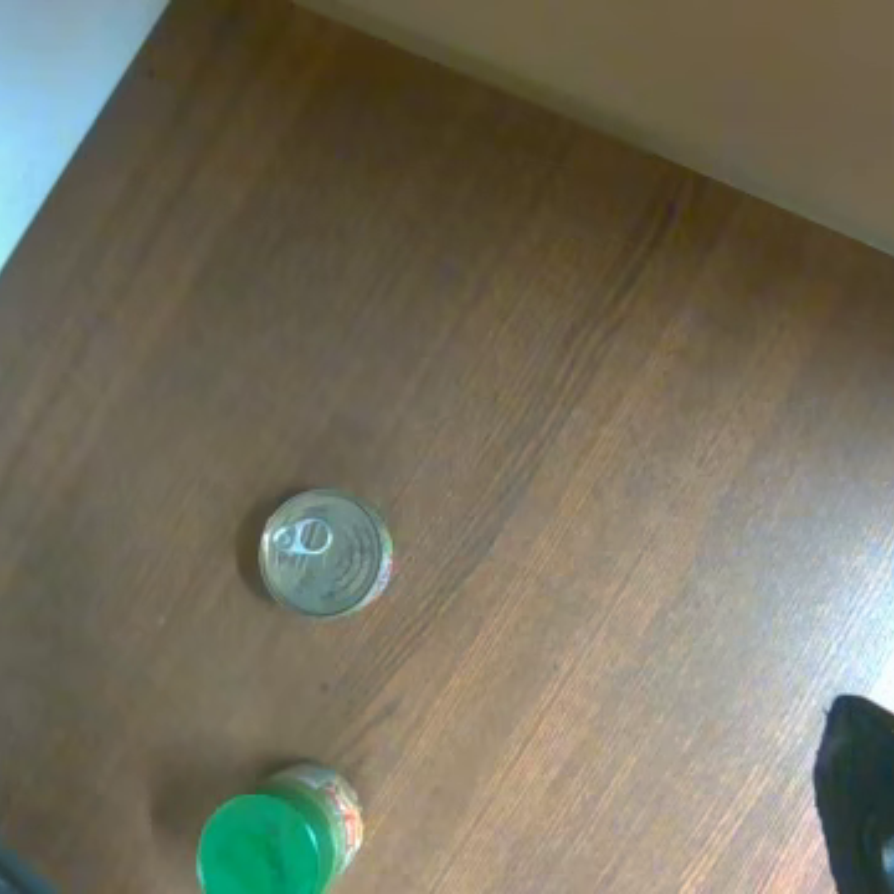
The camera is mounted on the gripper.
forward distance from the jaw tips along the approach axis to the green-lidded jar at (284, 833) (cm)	21.0
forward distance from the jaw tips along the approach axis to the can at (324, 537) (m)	0.338
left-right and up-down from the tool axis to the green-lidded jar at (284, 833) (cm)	6.3 left; 27.0 down
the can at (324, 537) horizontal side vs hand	left
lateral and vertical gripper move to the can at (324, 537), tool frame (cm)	5.1 left; 17.6 down
